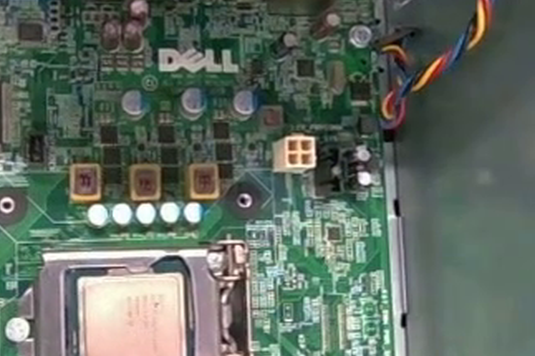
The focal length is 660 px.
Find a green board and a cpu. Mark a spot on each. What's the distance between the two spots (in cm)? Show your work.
Green board: at (308, 290), depth ≈ 21.5 cm
Cpu: at (133, 325), depth ≈ 19.9 cm
Gap across the image ≈ 5.7 cm
Depth gap = 21.5 - 19.9 = 1.6 cm
Total distance = √(gap across the image² + depth gap²) = √(5.7² + 1.6²) = 5.9 cm
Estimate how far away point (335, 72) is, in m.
0.22
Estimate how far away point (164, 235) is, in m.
0.21
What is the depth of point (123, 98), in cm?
20.3
